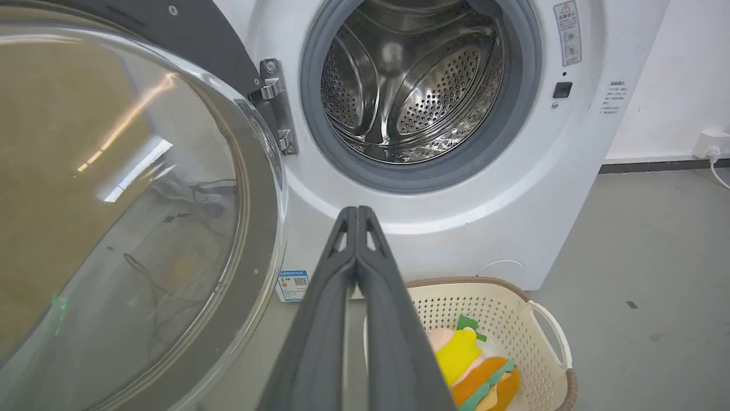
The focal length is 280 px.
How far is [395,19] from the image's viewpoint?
641 millimetres

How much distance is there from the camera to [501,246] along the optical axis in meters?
0.550

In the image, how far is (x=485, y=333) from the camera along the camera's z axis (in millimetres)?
557

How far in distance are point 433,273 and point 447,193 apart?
196 millimetres

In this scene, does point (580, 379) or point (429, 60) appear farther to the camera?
point (429, 60)

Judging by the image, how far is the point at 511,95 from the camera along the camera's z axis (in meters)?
0.409

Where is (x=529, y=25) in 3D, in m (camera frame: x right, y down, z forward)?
(0.214, -0.220, 0.343)

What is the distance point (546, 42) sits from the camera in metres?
0.356

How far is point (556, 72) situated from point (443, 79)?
347 mm

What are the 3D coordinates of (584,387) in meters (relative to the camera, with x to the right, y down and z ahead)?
(0.417, 0.351, 0.494)

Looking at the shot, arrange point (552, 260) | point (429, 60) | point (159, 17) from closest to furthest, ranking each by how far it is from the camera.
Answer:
point (159, 17) → point (552, 260) → point (429, 60)

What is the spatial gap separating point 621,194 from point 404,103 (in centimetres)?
84.3

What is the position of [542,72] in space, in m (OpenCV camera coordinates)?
(0.254, -0.177, 0.382)

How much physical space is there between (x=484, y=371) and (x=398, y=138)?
60.3cm

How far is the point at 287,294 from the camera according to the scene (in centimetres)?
64.7

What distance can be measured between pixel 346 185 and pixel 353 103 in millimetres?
363

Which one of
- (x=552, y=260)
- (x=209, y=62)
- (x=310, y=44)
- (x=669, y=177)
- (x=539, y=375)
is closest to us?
(x=209, y=62)

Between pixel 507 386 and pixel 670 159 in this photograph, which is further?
pixel 670 159

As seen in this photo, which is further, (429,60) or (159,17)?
(429,60)

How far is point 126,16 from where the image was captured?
0.652 ft

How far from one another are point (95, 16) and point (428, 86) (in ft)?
2.211

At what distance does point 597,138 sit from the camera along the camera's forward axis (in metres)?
0.414

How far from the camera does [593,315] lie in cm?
60.5
